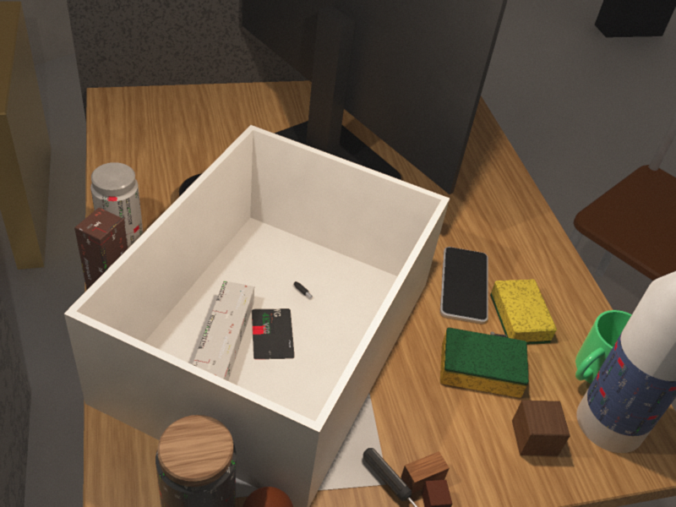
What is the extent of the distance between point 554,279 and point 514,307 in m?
0.13

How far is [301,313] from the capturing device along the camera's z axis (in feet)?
3.43

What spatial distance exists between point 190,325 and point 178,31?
1.953 ft

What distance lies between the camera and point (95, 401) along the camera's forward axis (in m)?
0.90

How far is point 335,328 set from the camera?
103.3 cm

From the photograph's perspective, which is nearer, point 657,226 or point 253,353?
point 253,353

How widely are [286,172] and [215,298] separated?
0.676 ft

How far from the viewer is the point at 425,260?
1001 millimetres

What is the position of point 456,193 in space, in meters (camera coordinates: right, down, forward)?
(0.201, -0.102, 1.272)

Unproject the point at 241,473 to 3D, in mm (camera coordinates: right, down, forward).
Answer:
(-110, 250, 852)

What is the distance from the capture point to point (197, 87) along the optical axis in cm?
141.2

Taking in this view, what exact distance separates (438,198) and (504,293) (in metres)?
0.19

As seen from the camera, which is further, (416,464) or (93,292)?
(416,464)

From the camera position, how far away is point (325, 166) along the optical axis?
3.407 ft

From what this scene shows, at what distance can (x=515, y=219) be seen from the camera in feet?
4.07

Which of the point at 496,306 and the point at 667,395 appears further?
the point at 496,306

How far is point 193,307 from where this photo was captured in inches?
40.66

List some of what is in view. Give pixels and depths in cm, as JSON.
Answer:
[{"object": "jar", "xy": [196, 464], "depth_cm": 72.4}, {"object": "box", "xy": [225, 329], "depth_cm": 96.6}]
